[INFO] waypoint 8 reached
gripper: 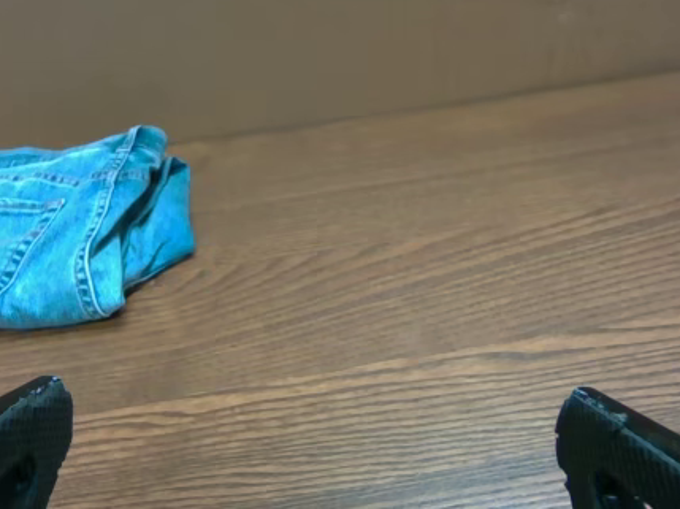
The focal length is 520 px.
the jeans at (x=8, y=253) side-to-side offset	Left by 226 mm
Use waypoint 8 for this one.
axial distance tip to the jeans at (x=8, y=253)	255 mm
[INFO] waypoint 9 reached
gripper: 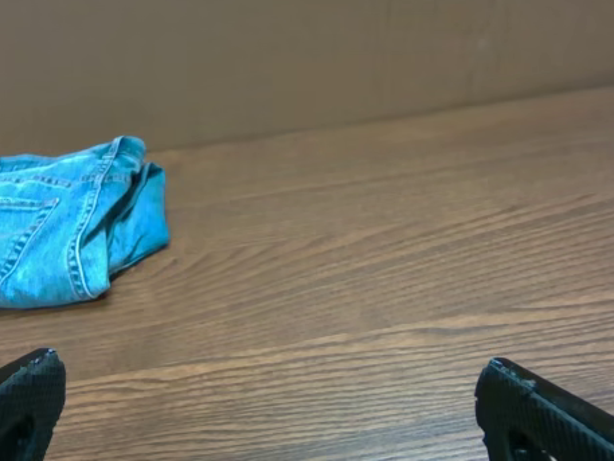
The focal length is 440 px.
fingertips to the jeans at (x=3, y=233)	376 mm
